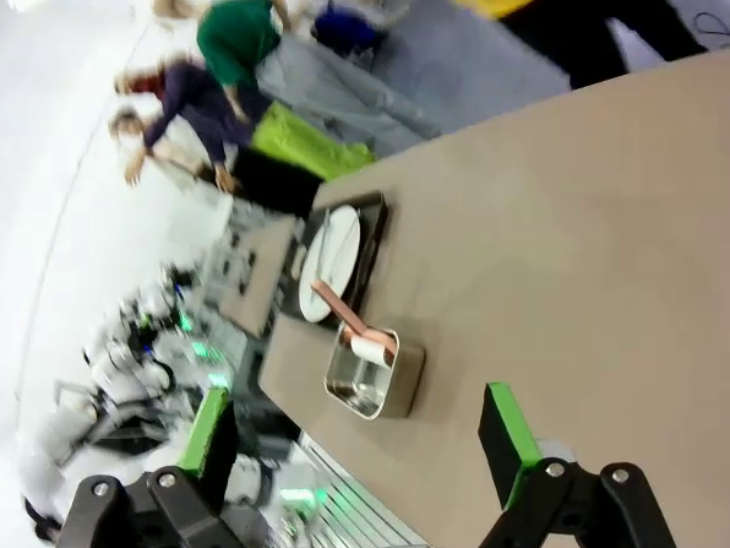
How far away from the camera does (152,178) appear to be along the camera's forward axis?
4.215 m

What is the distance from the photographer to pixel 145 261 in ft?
14.243

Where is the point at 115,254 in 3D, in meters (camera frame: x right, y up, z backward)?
(-2.639, 0.215, -4.195)

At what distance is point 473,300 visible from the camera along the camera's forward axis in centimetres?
55.3

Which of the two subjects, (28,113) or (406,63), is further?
(28,113)

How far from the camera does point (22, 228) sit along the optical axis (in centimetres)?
367.5

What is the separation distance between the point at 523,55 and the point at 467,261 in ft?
5.930

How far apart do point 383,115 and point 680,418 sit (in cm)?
194.7

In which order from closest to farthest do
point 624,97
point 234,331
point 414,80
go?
1. point 624,97
2. point 234,331
3. point 414,80

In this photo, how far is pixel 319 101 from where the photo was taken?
74.08 inches

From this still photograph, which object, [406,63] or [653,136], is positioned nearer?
[653,136]

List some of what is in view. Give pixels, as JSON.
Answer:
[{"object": "pan", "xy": [372, 370]}]

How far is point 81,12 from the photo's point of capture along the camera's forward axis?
11.310ft

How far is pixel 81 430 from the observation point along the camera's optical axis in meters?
0.817

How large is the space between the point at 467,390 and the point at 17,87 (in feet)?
16.984

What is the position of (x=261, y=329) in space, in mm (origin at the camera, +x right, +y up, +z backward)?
(-475, -252, -1991)

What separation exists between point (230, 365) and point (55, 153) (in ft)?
11.450

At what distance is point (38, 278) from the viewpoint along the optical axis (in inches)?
151.06
